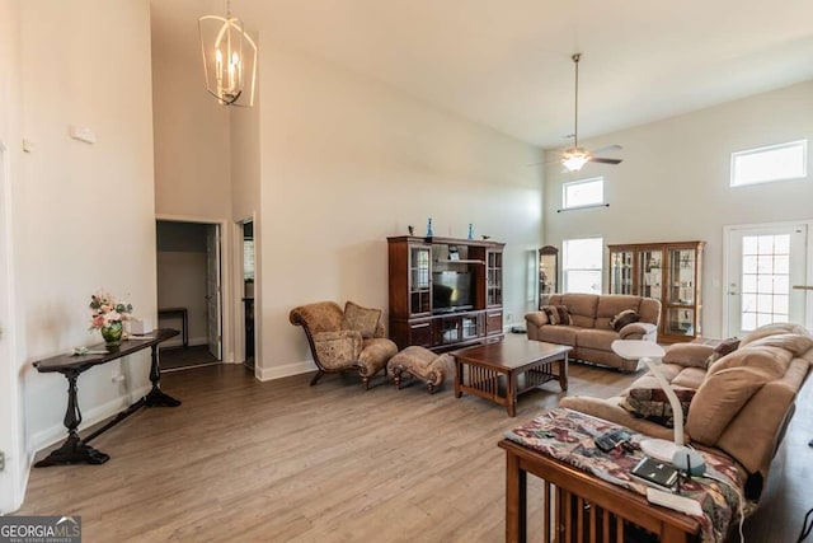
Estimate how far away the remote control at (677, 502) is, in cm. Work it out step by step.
Edges: (645, 493), (703, 511)
Real size parallel to the image plane ≈ 19.5 cm
Apparent size = √((703 - 645)² + (511 - 493)²) = 61 px
Focal length ≈ 370 px
Depth = focal length × real size / apparent size = 370 × 19.5 / 61 = 118.3 cm
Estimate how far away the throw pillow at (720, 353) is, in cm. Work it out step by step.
Edges: (706, 363), (740, 340)
Real size parallel to the image plane ≈ 36.4 cm
Apparent size = √((740 - 706)² + (363 - 340)²) = 41 px
Depth = focal length × real size / apparent size = 370 × 36.4 / 41 = 328.5 cm
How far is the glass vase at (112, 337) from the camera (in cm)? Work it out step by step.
Edges: (111, 321), (111, 351)
Real size parallel to the image plane ≈ 25.1 cm
Apparent size = 351 - 321 = 30 px
Depth = focal length × real size / apparent size = 370 × 25.1 / 30 = 309.6 cm
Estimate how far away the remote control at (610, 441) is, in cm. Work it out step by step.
Edges: (594, 442), (631, 438)
Real size parallel to the image plane ≈ 16.3 cm
Apparent size = √((631 - 594)² + (442 - 438)²) = 37 px
Depth = focal length × real size / apparent size = 370 × 16.3 / 37 = 163.0 cm
